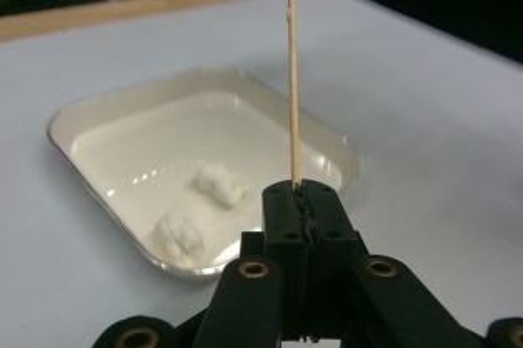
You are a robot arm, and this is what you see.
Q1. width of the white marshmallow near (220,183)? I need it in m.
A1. I'd put it at 0.017m.

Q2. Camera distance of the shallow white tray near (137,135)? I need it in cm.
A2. I'd say 24.1cm.

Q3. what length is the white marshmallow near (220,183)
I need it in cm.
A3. That's around 3.1cm.

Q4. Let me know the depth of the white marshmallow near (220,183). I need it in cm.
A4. About 21.0cm.

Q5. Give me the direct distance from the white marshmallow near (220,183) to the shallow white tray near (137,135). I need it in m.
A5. About 0.074m.

